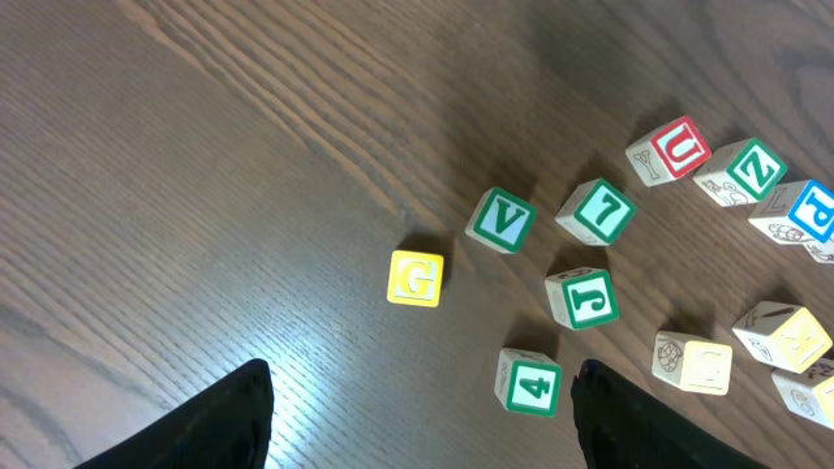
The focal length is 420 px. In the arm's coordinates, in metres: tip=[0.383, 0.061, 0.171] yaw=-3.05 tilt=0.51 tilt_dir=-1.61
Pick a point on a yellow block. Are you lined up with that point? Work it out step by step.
Yellow block: pixel (415, 278)
Spot straight below the gripper: (398, 307)
Gap right in the image ≈ 0.010 m
Gap up in the image ≈ 0.016 m
Image right, in the arm's axes = (cos(yaw), sin(yaw)) = (cos(-3.05), sin(-3.05)) = (-0.996, -0.091)
Image up, in the arm's axes = (-sin(yaw), cos(yaw)) = (0.091, -0.996)
Move = gap right × image right + gap up × image up = 0.010 × (-0.996, -0.091) + 0.016 × (0.091, -0.996) = (-0.009, -0.017) m
Target = tip + move = (0.383, 0.061) + (-0.009, -0.017) = (0.374, 0.044) m
Distance to move = √((-0.009)² + (-0.017)²) = 0.019 m
Lined up (within 0.02 m)? 0.019 < 0.02, so yes
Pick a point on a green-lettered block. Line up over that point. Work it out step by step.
Green-lettered block: pixel (502, 219)
Spot straight below the gripper: (398, 307)
Gap right in the image ≈ 0.060 m
Gap up in the image ≈ 0.051 m
Image right, in the arm's axes = (cos(yaw), sin(yaw)) = (cos(-3.05), sin(-3.05)) = (-0.996, -0.091)
Image up, in the arm's axes = (-sin(yaw), cos(yaw)) = (0.091, -0.996)
Move = gap right × image right + gap up × image up = 0.060 × (-0.996, -0.091) + 0.051 × (0.091, -0.996) = (-0.055, -0.056) m
Target = tip + move = (0.383, 0.061) + (-0.055, -0.056) = (0.328, 0.005) m
Distance to move = √((-0.055)² + (-0.056)²) = 0.078 m
Lined up before the move (within 0.02 m)? 0.078 ≥ 0.02, so no
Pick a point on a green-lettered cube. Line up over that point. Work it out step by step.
Green-lettered cube: pixel (528, 375)
Spot straight below the gripper: (398, 307)
Gap right in the image ≈ 0.077 m
Gap up in the image ≈ -0.040 m
Image right, in the arm's axes = (cos(yaw), sin(yaw)) = (cos(-3.05), sin(-3.05)) = (-0.996, -0.091)
Image up, in the arm's axes = (-sin(yaw), cos(yaw)) = (0.091, -0.996)
Move = gap right × image right + gap up × image up = 0.077 × (-0.996, -0.091) + (-0.040) × (0.091, -0.996) = (-0.080, 0.033) m
Target = tip + move = (0.383, 0.061) + (-0.080, 0.033) = (0.303, 0.094) m
Distance to move = √((-0.080)² + 0.033²) = 0.087 m
Lined up before the move (within 0.02 m)? 0.087 ≥ 0.02, so no
